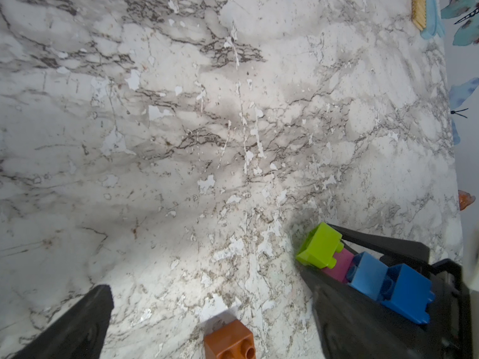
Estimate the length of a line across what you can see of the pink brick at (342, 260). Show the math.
Physical size: about 2.6 cm
Opposite edges: (332, 277), (348, 251)
Apparent size = sqrt((348 - 332)^2 + (277 - 251)^2) = 31 px
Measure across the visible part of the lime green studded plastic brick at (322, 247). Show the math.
Physical size: about 3.4 cm
Opposite edges: (312, 265), (333, 229)
Apparent size = sqrt((333 - 312)^2 + (265 - 229)^2) = 42 px
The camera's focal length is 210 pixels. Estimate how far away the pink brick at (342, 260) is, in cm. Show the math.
Depth = focal length * physical size / apparent size = 210 * 2.6 / 31 = 17.6 cm
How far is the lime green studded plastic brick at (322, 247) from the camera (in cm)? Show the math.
Depth = focal length * physical size / apparent size = 210 * 3.4 / 42 = 17.0 cm
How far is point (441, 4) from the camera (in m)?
0.497
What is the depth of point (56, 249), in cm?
11.5
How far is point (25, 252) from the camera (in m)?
0.108
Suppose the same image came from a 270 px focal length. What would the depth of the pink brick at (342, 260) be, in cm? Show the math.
Depth = focal length * physical size / apparent size = 270 * 2.6 / 31 = 22.6 cm
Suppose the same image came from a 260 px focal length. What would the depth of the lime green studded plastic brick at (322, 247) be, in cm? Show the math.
Depth = focal length * physical size / apparent size = 260 * 3.4 / 42 = 21.0 cm
